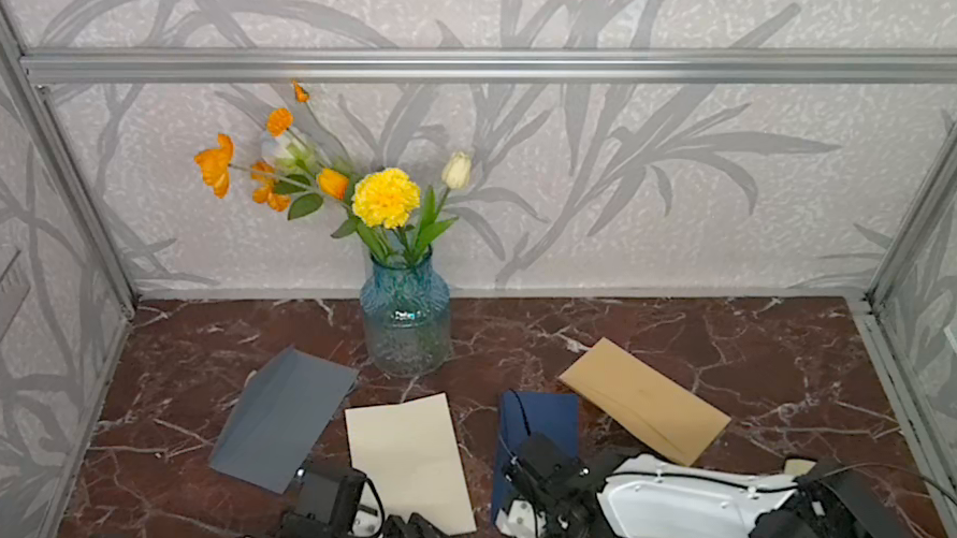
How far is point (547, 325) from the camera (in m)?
1.200
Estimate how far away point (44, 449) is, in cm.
105.1
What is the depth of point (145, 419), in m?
1.090
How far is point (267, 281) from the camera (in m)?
1.260
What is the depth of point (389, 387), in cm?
113.2
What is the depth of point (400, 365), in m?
1.128
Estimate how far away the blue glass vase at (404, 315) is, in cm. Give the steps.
Real size ≈ 12.6 cm
Edge pixels: (358, 315), (451, 315)
Size in the image = 451 - 358 = 93 px
Focal length ≈ 790 px
Distance from the camera = focal length · real size / size in the image = 790 · 12.6 / 93 = 107.0 cm
